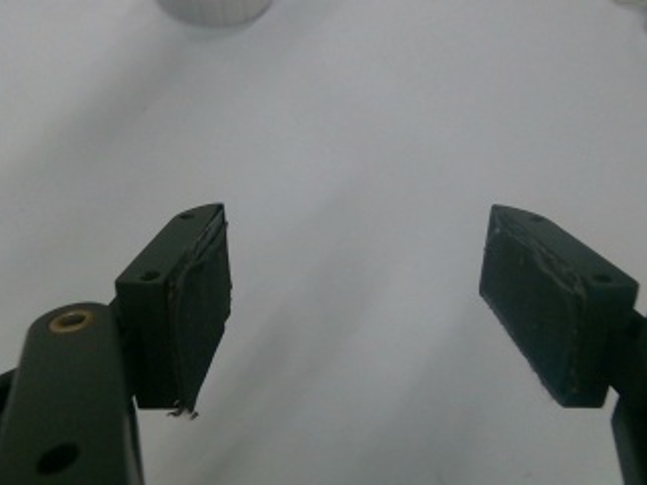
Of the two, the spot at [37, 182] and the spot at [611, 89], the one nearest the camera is the spot at [37, 182].
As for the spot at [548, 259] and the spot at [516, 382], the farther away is the spot at [516, 382].
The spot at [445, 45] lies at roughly 20.6 cm from the camera.
